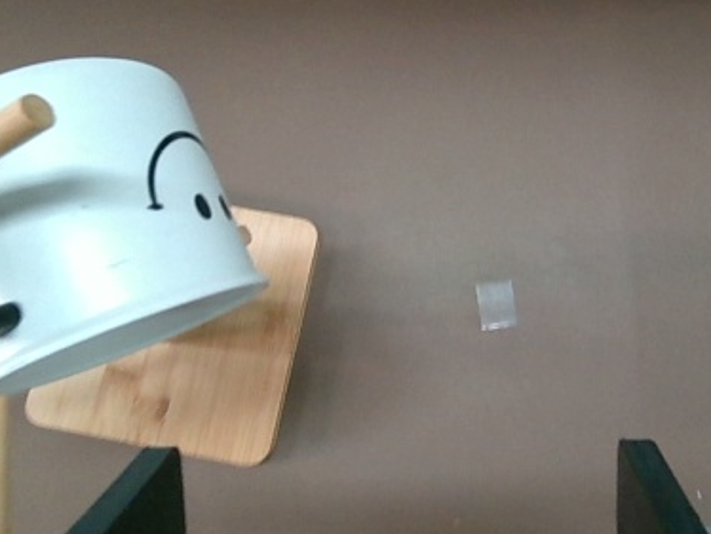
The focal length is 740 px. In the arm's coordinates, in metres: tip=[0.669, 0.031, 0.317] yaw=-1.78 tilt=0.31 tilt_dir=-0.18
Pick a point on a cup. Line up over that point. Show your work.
Cup: pixel (99, 228)
Where the gripper would land: (442, 385)
Gap right in the image ≈ -0.092 m
Gap up in the image ≈ 0.060 m
Image right, in the arm's axes = (cos(yaw), sin(yaw)) = (cos(-1.78), sin(-1.78)) = (-0.208, -0.978)
Image up, in the arm's axes = (-sin(yaw), cos(yaw)) = (0.978, -0.208)
Move = gap right × image right + gap up × image up = -0.092 × (-0.208, -0.978) + 0.060 × (0.978, -0.208) = (0.078, 0.077) m
New position = tip + move = (0.669, 0.031) + (0.078, 0.077) = (0.747, 0.108) m
Distance to move = √(0.078² + 0.077²) = 0.110 m
Lined up before the move (within 0.02 m)? 0.110 ≥ 0.02, so no
